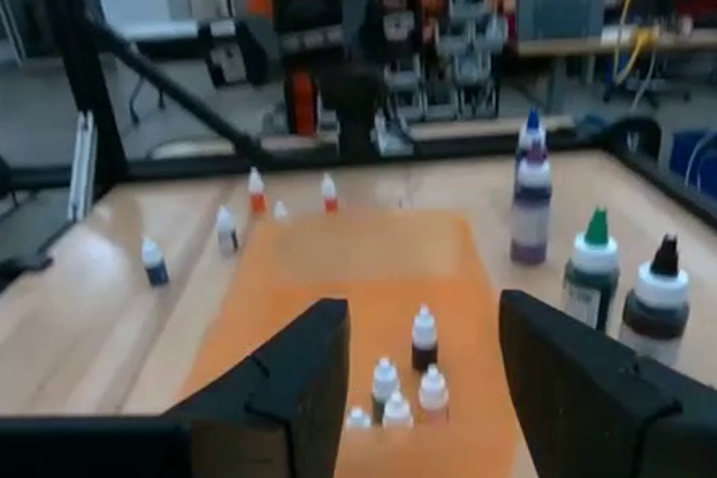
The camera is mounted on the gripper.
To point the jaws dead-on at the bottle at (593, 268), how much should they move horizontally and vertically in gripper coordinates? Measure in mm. Right by 129 mm / down by 92 mm.
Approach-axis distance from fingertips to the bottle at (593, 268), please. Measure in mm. About 208 mm.
